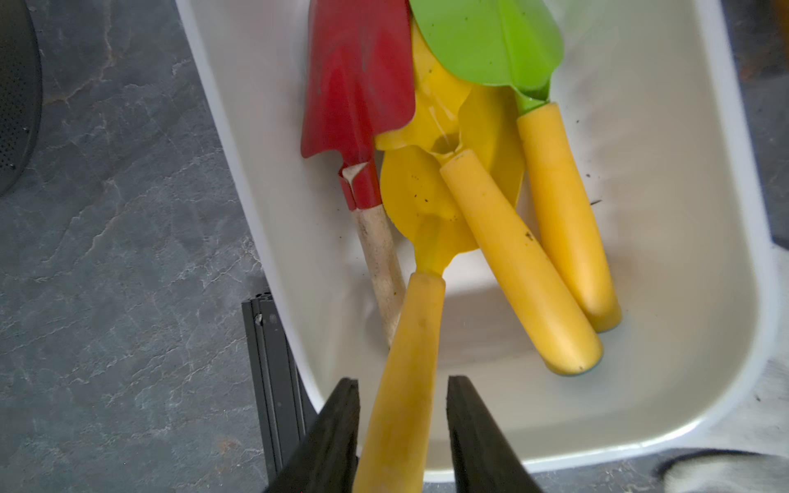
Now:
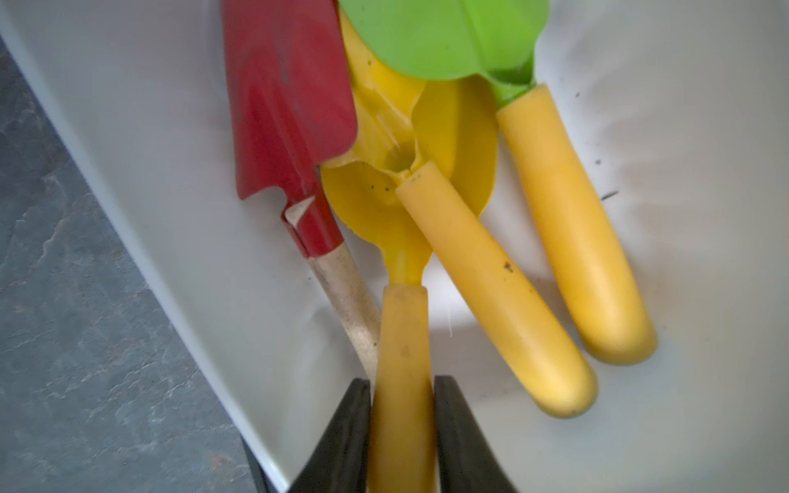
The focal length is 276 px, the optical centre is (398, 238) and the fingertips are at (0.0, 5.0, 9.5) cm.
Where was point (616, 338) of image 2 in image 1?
[591, 310]
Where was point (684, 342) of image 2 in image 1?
[644, 313]
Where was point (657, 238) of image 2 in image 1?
[628, 236]
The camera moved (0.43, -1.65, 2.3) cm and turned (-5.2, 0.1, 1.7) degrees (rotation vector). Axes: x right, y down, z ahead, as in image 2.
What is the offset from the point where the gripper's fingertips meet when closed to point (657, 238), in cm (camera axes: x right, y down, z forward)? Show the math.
Match in image 1: (628, 236)
Lens distortion: small
Corrected for the turn = (628, 236) rotated by (5.2, -0.1, -1.7) degrees = (628, 204)
Shift in y = 204 - 238 = -34 px
Pixels from centre = 204 - 238 = -34 px
Depth = (focal length * move down - pixels from centre * move ahead) / shift = (276 * (-1.65) - (-34) * 2.3) / (-34) = (-455.4 - (-78.2)) / (-34) = -377.2 / (-34) = 11.1 cm
Right of the camera = (x - centre x) * depth / focal length = (657 - 398) * 11.1 / 276 = 10.4 cm
Down from the camera = (y - centre y) * depth / focal length = (238 - 238) * 11.1 / 276 = 0.0 cm
Offset = (right, down, depth) - fingertips = (10.4, 0.0, 11.1) - (0.0, 5.0, 9.5) = (10.4, -5.0, 1.6) cm
If I closed now, would that point be between the fingertips? no
